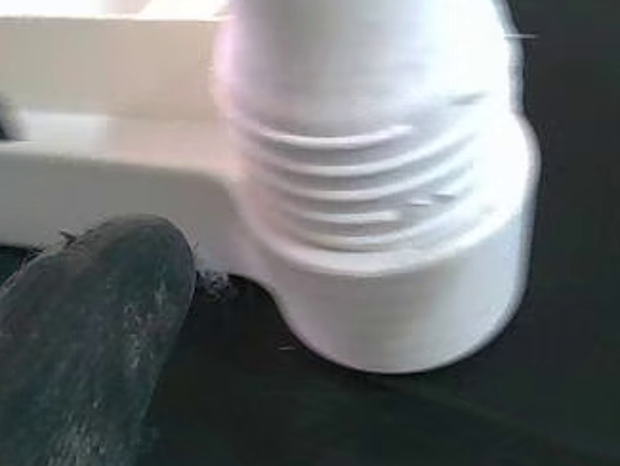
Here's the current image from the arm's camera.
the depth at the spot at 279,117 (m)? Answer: 0.12 m.
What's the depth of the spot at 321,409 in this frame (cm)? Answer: 16 cm.
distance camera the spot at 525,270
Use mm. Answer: 172 mm.
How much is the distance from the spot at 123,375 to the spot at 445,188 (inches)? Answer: 3 in.
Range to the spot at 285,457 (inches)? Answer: 6 in.
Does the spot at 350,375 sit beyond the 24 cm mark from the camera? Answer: No.
